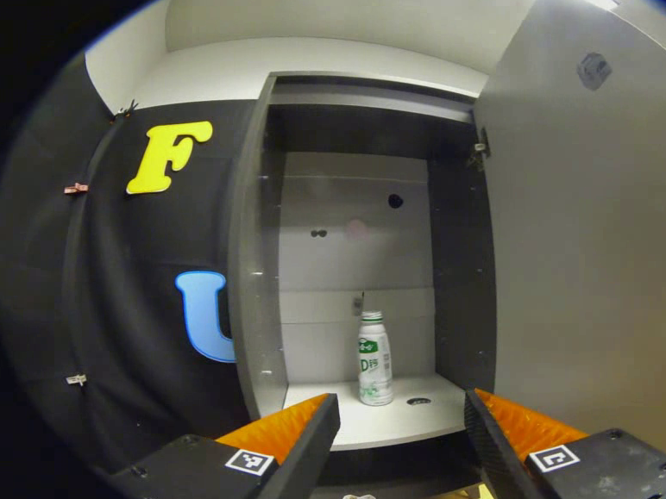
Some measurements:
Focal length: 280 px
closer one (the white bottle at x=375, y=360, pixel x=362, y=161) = white bottle at x=375, y=360
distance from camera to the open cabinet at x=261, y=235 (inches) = 17.0
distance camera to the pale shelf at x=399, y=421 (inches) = 14.1
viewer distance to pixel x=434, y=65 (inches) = 58.4
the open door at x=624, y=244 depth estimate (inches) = 5.3
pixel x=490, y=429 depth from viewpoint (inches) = 3.1
